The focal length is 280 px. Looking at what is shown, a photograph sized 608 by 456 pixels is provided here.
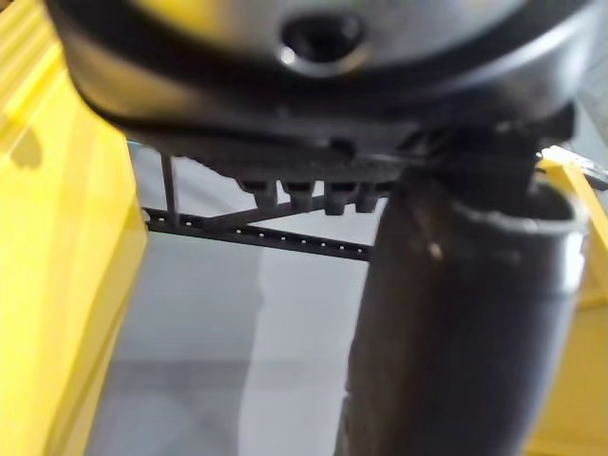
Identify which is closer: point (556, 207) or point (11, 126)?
point (556, 207)

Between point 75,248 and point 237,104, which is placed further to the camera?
point 75,248

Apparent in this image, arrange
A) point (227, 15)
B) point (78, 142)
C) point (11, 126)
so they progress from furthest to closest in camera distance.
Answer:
point (78, 142), point (11, 126), point (227, 15)

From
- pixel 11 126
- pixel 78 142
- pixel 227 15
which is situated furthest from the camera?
pixel 78 142

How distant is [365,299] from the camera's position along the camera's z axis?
0.211 feet

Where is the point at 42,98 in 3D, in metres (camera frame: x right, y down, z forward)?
(-0.209, -0.111, 0.212)

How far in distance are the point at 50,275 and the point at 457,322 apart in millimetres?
359

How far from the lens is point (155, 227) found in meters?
0.649

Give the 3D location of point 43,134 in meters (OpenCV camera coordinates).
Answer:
(-0.218, -0.087, 0.224)

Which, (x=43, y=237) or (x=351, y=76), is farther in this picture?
(x=43, y=237)

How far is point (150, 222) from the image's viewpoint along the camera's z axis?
25.05 inches

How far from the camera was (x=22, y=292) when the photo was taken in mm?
231

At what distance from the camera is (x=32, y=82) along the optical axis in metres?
0.202

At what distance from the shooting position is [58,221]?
0.271 meters

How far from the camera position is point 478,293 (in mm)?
45

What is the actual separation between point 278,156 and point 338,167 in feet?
0.047

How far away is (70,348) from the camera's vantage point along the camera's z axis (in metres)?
0.345

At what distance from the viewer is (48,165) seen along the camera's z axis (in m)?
0.240

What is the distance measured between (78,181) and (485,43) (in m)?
0.376

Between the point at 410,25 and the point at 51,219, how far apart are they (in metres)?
0.337

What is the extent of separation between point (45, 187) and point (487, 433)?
1.099ft

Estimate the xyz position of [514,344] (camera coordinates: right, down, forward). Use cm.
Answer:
(3.3, 1.7, 4.7)
